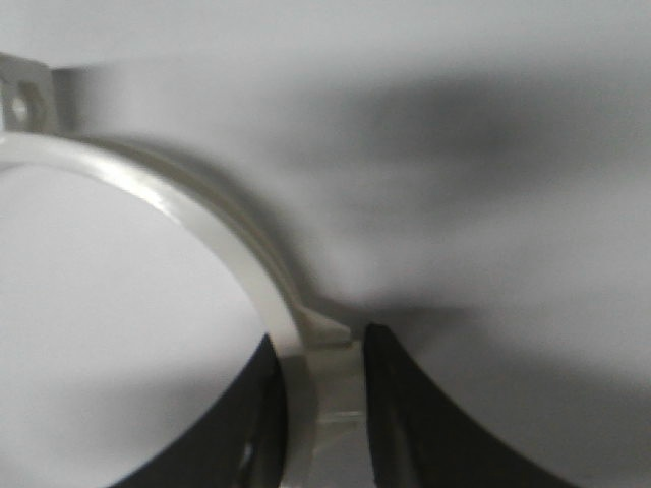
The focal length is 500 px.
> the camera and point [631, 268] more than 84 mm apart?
Yes
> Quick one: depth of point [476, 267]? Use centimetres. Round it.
12 cm
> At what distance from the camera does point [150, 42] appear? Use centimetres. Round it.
12 cm
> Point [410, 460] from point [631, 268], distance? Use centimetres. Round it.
8 cm
